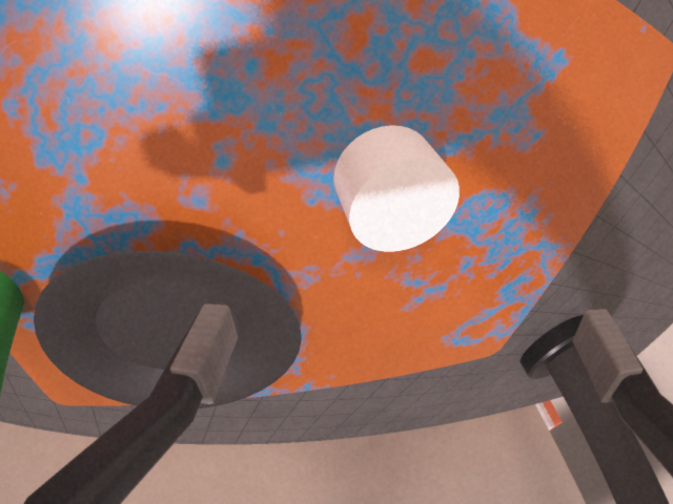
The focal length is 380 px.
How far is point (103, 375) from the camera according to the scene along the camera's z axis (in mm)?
185

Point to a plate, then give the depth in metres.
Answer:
(147, 317), 0.173 metres

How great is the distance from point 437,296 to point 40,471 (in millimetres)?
545

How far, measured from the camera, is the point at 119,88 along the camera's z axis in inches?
4.03

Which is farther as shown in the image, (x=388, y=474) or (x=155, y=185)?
(x=388, y=474)

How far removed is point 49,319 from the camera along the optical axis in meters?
0.14

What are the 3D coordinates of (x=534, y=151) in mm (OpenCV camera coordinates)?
(95, -49, 161)

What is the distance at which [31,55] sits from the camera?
0.273ft

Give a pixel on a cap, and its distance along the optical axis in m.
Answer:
[394, 188], 0.127 m

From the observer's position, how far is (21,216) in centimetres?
12.0

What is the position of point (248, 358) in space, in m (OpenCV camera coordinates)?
(-0.051, 0.060, 0.207)

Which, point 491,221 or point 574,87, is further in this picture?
point 491,221

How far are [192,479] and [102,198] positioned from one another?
0.48m

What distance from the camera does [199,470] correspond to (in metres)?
0.46

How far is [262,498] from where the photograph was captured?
0.47 metres

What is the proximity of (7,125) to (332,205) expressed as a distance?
0.14m

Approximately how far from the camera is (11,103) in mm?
91

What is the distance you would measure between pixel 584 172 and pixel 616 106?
0.144 feet
